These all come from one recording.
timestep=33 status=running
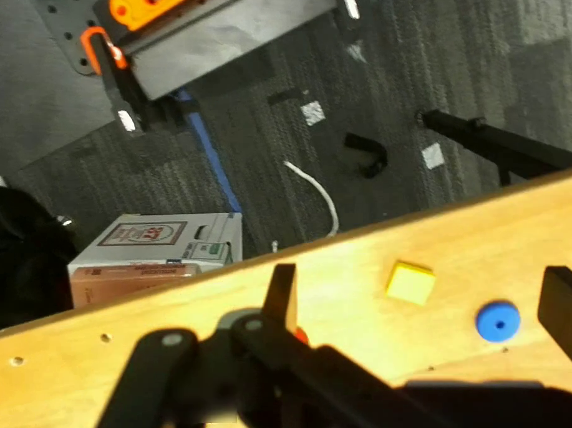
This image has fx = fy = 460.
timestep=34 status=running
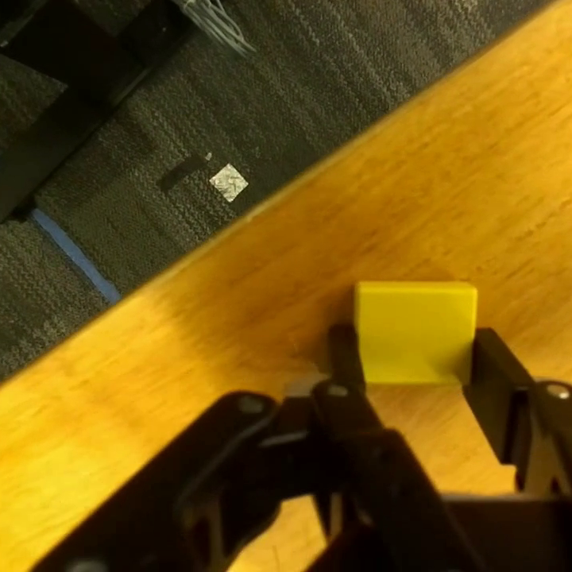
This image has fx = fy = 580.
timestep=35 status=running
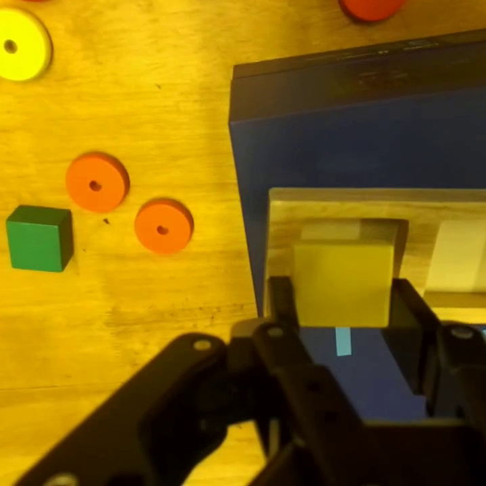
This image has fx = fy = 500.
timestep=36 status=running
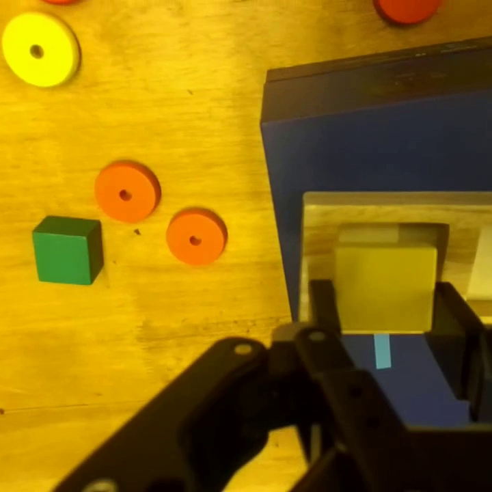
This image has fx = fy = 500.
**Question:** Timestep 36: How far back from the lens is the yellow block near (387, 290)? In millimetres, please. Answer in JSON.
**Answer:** {"answer_mm": 158}

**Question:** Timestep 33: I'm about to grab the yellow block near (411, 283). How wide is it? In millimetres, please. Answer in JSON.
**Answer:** {"answer_mm": 36}

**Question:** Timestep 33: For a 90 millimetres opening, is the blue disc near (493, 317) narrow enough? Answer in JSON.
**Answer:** {"answer": true}

